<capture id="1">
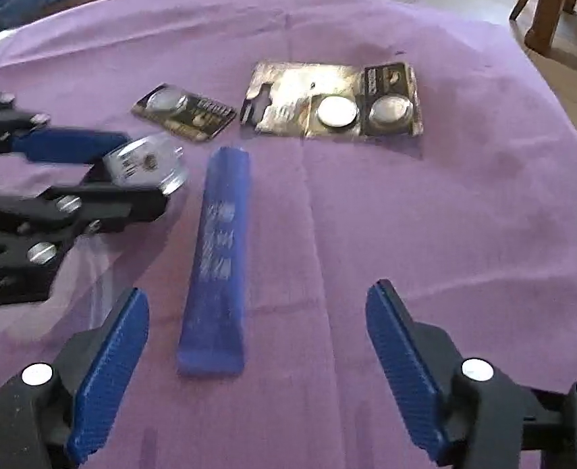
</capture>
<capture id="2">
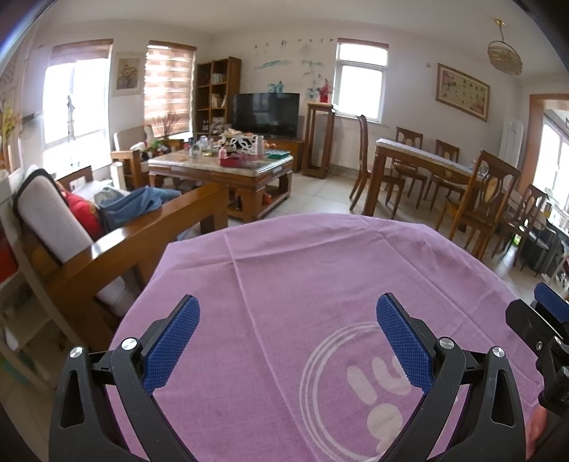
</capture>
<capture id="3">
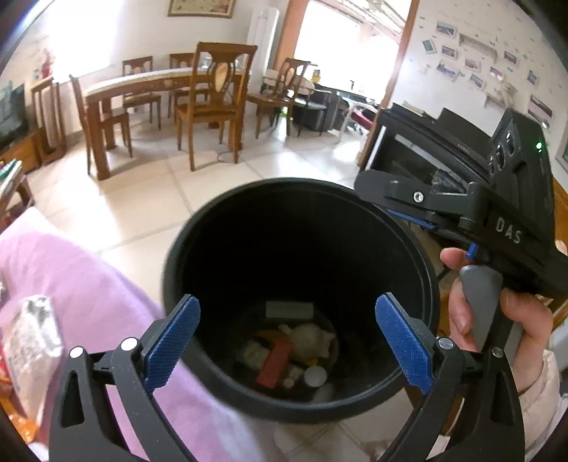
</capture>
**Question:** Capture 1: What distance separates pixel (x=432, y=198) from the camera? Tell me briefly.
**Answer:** Pixel (x=432, y=198) sits about 175 millimetres away.

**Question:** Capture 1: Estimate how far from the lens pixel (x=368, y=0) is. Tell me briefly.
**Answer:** Pixel (x=368, y=0) sits about 270 millimetres away.

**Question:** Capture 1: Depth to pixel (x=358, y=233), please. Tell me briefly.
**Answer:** Pixel (x=358, y=233) sits about 169 millimetres away.

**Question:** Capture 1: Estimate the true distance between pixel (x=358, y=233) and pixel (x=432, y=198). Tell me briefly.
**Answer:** Close to 39 millimetres.

